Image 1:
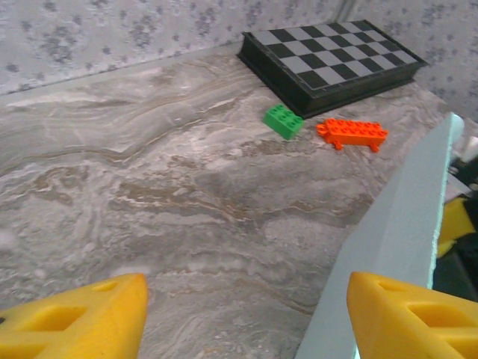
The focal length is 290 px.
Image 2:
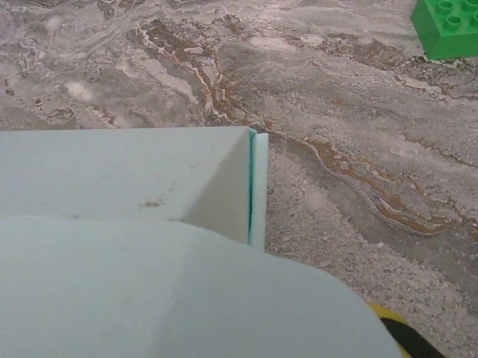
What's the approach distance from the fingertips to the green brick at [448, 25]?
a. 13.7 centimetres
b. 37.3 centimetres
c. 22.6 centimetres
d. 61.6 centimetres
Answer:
a
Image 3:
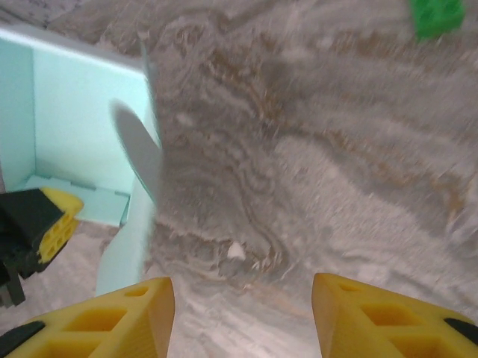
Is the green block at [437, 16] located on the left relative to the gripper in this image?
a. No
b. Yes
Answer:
a
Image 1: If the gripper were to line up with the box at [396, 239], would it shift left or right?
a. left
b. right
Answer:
b
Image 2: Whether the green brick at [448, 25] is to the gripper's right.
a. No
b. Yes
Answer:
b
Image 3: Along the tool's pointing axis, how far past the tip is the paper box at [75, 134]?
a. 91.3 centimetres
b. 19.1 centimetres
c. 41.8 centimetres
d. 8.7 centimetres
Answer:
b
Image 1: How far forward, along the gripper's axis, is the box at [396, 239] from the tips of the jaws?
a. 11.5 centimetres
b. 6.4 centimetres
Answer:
b
